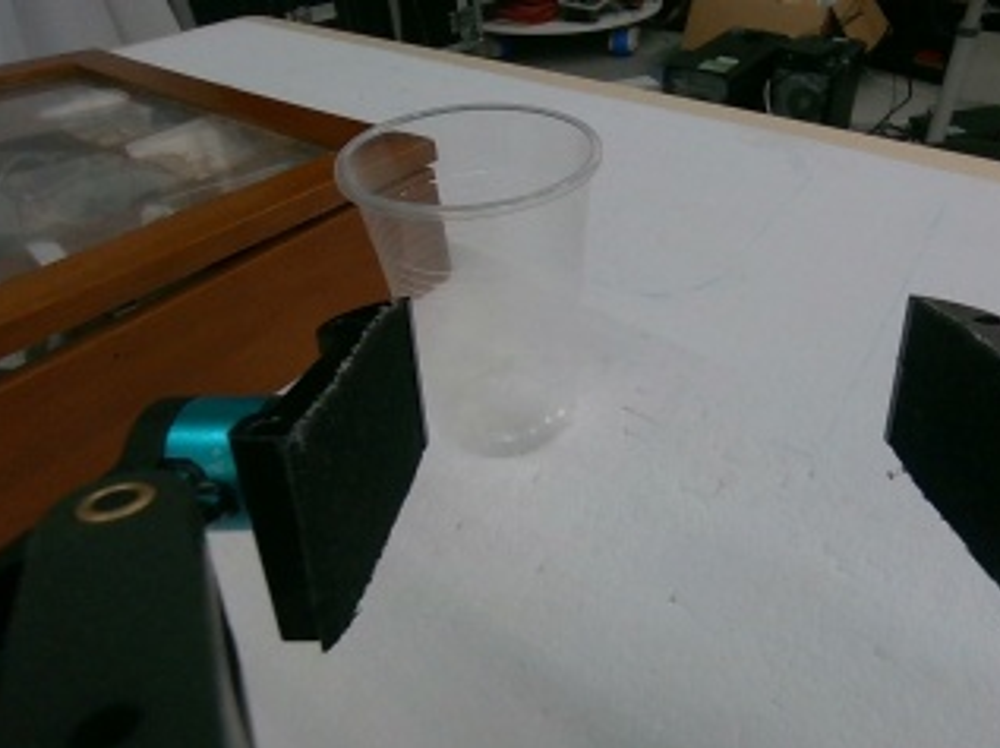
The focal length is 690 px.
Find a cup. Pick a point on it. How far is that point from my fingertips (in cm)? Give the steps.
Where the fingertips would meet: at (656, 417), depth ≈ 11.2 cm
Cup: at (465, 178), depth ≈ 21.8 cm
Forward = object depth − fingertip depth = 21.8 − 11.2 = 10.6 cm
Right of the fingertips ≈ -5.2 cm
Down from the fingertips ≈ -7.0 cm
Straight-line distance = √(forward² + right² + down²) = √(10.6² + (-5.2)² + (-7.0)²) = 13.7 cm
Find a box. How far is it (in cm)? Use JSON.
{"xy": [152, 250], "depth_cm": 20.2}
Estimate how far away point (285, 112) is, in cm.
30.5
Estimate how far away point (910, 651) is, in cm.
17.3
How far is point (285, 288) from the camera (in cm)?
23.5
